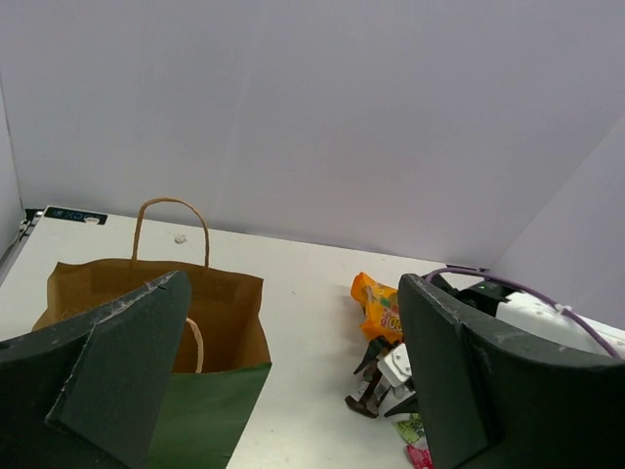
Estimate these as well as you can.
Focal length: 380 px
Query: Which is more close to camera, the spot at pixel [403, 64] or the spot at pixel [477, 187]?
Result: the spot at pixel [403, 64]
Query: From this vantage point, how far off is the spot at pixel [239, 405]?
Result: 15.2 inches
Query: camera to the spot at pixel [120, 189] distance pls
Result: 30.7 inches
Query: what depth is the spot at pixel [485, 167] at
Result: 34.9 inches
